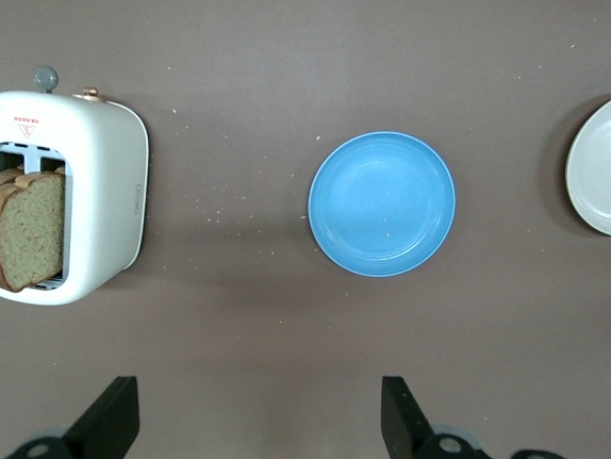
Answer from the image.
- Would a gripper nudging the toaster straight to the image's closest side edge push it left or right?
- left
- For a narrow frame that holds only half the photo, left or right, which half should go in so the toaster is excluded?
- right
